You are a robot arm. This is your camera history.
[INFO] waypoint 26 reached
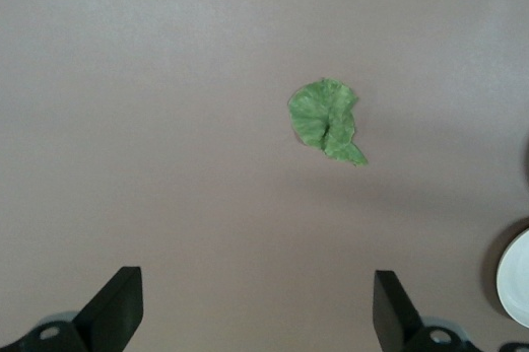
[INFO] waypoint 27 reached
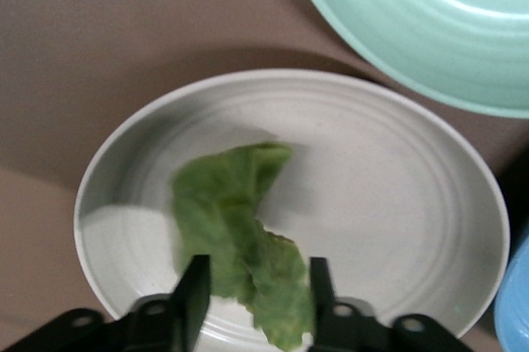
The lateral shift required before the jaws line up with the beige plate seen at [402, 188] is 6 cm to the right.
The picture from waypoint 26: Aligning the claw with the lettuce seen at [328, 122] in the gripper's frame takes 8 cm to the right and 5 cm up.
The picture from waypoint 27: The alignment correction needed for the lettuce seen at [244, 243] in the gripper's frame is 1 cm to the left and 2 cm up.
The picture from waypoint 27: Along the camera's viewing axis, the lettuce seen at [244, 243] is 17 cm out.
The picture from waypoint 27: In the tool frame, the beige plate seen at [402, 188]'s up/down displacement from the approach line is 4 cm up.
